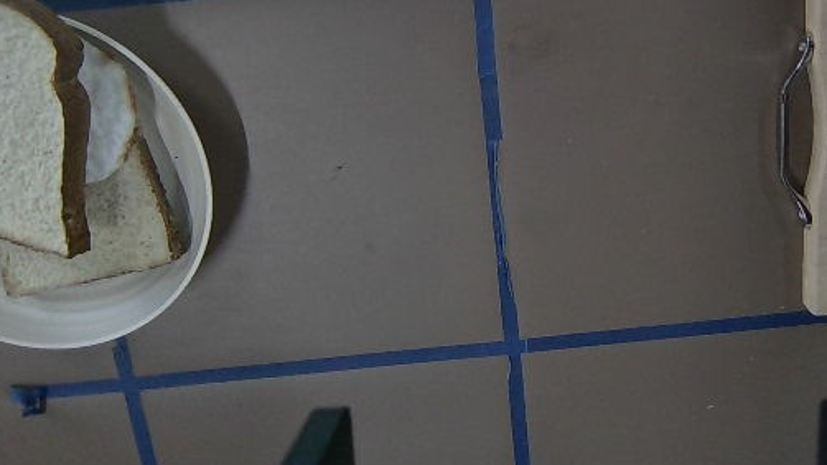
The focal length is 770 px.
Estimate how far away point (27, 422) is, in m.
0.490
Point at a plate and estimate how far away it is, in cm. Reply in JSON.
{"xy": [101, 310], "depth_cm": 45.5}
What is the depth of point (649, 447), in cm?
51.3
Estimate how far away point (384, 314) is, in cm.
47.9
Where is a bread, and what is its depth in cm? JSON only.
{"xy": [38, 94], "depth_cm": 38.0}
